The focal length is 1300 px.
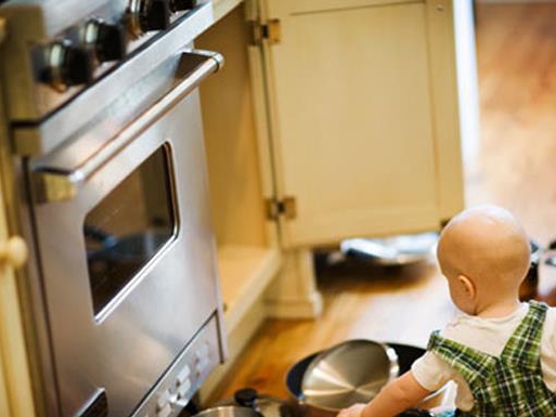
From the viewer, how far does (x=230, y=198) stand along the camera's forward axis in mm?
3036

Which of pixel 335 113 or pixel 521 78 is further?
pixel 521 78

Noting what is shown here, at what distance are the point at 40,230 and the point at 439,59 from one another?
1240mm

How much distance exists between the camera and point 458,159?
9.59 feet

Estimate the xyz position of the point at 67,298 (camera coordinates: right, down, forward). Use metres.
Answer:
(-0.32, 0.14, 1.95)

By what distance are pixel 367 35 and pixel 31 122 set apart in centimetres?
121

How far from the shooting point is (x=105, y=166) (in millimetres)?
2011

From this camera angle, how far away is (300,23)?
111 inches

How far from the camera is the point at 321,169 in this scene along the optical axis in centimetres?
296

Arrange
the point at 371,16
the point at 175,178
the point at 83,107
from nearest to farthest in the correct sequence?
the point at 83,107, the point at 175,178, the point at 371,16

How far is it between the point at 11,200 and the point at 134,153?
1.17 feet

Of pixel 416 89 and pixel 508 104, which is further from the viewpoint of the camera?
pixel 508 104

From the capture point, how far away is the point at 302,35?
9.31 feet

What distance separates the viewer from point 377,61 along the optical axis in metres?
2.86

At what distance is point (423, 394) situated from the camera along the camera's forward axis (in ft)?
7.19

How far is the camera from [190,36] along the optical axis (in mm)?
2310

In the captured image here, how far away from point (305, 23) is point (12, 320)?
1.20 metres

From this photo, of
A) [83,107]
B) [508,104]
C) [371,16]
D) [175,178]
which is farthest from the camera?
[508,104]

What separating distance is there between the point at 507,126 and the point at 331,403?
1.73 meters

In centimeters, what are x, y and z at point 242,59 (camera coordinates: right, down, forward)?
(-8, -33, 288)

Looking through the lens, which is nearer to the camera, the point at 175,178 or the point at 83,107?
the point at 83,107

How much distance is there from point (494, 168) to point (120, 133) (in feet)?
6.68

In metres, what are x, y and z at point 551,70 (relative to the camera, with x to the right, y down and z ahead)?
(0.95, -0.48, 4.49)
